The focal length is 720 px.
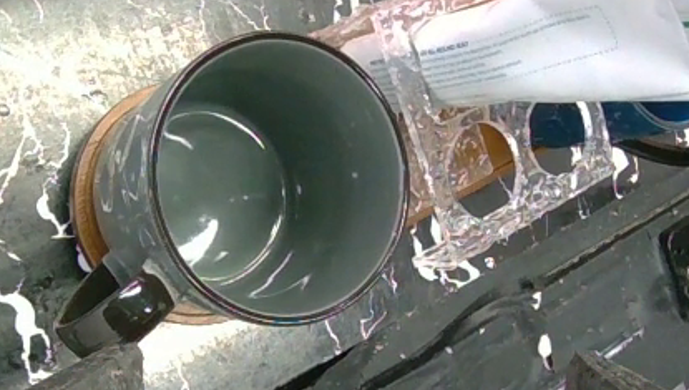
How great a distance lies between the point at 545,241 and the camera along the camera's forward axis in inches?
17.44

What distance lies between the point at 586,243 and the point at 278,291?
26.8 centimetres

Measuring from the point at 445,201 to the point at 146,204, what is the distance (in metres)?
0.112

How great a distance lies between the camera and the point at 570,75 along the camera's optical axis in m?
0.225

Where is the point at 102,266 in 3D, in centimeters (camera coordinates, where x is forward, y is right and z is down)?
(23.1, -7.7, 2.3)

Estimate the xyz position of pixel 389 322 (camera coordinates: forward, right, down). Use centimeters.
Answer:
(37.6, 2.4, 6.8)

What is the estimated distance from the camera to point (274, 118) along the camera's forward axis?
0.280m

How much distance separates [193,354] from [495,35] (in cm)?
18.8

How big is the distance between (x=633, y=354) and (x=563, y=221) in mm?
111

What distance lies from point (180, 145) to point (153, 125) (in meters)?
0.088

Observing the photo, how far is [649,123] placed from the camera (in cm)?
32.8

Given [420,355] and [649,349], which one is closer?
[420,355]

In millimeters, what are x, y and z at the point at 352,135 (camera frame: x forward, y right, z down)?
(258, 3, -20)

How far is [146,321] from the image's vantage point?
0.685 feet

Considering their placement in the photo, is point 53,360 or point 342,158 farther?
point 53,360

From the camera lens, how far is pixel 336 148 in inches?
10.57

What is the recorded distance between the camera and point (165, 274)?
20.8 cm

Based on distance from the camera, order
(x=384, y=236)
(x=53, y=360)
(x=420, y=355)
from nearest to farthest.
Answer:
1. (x=384, y=236)
2. (x=53, y=360)
3. (x=420, y=355)

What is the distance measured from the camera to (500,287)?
42.3 centimetres

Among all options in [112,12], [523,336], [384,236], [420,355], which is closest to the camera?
[384,236]

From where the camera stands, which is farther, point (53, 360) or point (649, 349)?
point (649, 349)

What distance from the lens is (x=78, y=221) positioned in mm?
285

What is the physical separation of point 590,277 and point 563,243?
34 millimetres
